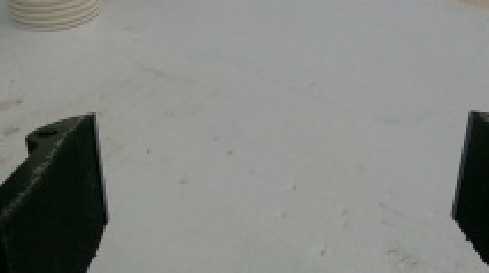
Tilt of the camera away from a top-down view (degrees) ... 52
